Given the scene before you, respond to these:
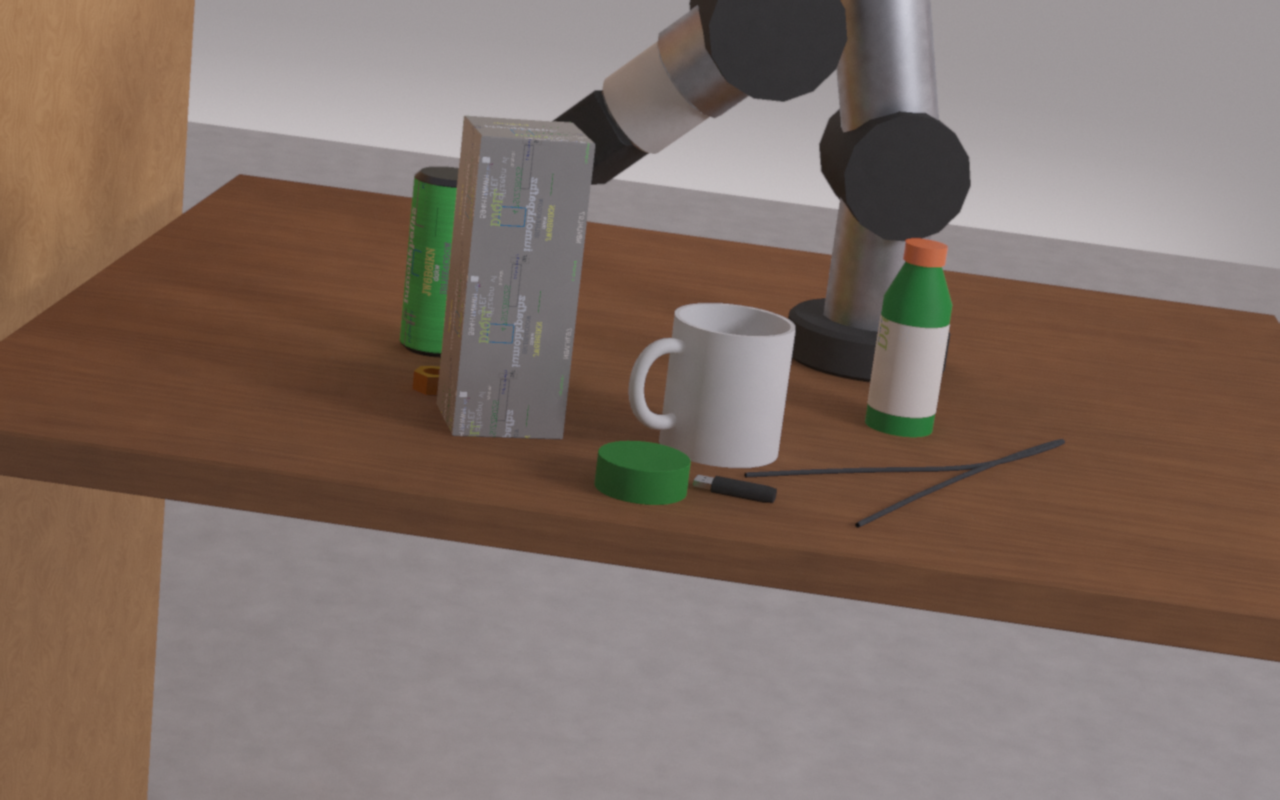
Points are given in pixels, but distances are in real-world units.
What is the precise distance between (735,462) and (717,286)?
49.3 centimetres

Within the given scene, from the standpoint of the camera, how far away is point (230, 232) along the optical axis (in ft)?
6.66

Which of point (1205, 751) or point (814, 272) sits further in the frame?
point (1205, 751)

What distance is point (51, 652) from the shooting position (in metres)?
2.06

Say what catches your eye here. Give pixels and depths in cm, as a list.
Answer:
- box (514, 277): 154.4 cm
- cylinder (642, 472): 147.5 cm

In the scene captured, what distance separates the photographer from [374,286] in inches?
75.32

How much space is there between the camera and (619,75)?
67.35 inches

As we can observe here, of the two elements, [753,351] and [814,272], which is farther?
[814,272]

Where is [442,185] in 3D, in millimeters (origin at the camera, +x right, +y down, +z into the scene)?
(-142, -154, 1698)

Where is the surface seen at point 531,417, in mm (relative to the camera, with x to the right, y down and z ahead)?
(-73, 12, 1577)

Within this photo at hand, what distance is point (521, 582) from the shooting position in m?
3.43

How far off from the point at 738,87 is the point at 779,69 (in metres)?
0.03

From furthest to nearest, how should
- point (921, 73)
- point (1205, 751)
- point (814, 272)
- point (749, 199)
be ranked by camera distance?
1. point (749, 199)
2. point (1205, 751)
3. point (814, 272)
4. point (921, 73)

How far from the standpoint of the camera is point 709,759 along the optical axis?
293.7 centimetres

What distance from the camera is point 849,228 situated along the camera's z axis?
181.2cm

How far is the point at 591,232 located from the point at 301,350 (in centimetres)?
52.5

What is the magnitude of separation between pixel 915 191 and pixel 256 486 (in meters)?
0.58

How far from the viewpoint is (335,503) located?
1465mm
